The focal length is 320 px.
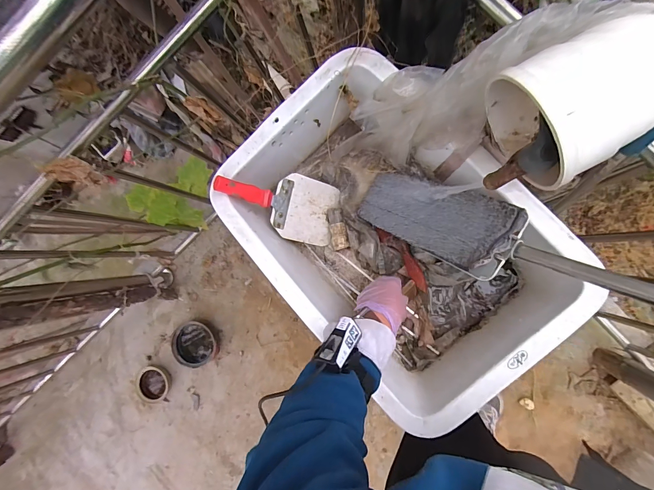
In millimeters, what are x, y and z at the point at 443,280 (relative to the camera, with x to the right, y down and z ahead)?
(235, 71, 651)

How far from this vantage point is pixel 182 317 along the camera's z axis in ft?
4.295

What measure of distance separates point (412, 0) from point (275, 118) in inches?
11.95

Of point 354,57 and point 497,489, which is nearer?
point 497,489

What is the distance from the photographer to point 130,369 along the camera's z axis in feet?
4.335

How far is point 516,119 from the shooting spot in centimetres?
34.5

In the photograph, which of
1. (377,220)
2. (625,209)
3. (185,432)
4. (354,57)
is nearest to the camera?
(354,57)

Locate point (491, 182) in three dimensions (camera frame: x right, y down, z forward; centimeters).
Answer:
(16.9, -6.5, 33.3)

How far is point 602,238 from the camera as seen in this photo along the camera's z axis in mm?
2074

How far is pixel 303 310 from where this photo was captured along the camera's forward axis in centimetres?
56.7

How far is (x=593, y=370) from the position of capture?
3.464ft

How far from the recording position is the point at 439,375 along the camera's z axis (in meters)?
0.614

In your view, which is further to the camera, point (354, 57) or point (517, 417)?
point (517, 417)

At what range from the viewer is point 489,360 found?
21.66 inches

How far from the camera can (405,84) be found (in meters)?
0.519

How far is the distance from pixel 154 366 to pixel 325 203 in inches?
42.13

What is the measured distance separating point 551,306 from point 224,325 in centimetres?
109.4

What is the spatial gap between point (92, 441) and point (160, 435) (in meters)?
0.286

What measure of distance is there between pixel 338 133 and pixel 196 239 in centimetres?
81.4

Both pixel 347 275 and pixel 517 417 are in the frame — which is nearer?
pixel 347 275

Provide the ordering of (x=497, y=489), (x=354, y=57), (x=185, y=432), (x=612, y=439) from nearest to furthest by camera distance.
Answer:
(x=497, y=489), (x=354, y=57), (x=612, y=439), (x=185, y=432)

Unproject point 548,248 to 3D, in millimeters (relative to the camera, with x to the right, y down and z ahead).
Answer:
(348, 6, 509)

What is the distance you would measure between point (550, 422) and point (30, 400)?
6.287 ft
